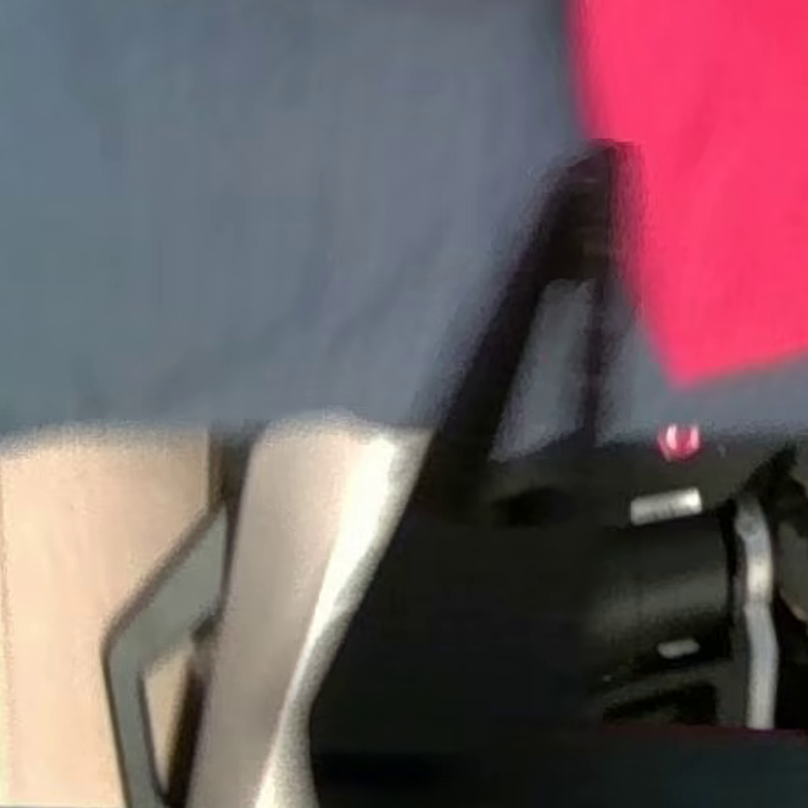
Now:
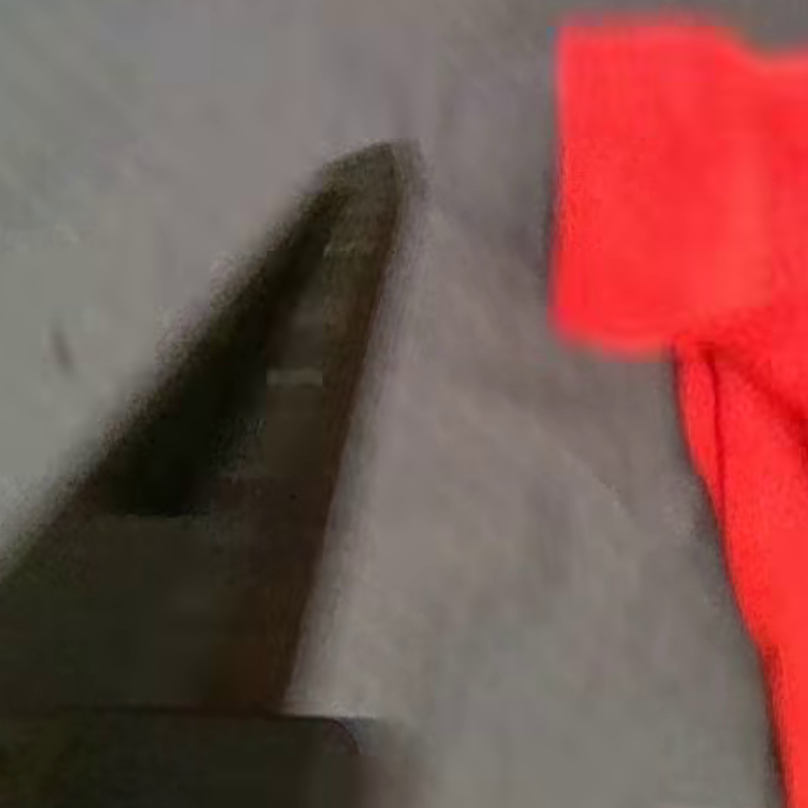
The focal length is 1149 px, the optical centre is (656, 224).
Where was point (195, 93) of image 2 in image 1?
out of view
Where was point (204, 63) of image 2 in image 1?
out of view
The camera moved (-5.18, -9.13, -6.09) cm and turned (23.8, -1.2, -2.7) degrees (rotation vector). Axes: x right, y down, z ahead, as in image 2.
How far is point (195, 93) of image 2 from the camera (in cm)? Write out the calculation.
Match in image 1: out of view, so can't triangulate
Depth ≈ 21.1 cm
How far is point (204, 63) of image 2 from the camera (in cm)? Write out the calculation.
Match in image 1: out of view, so can't triangulate
Depth ≈ 21.2 cm
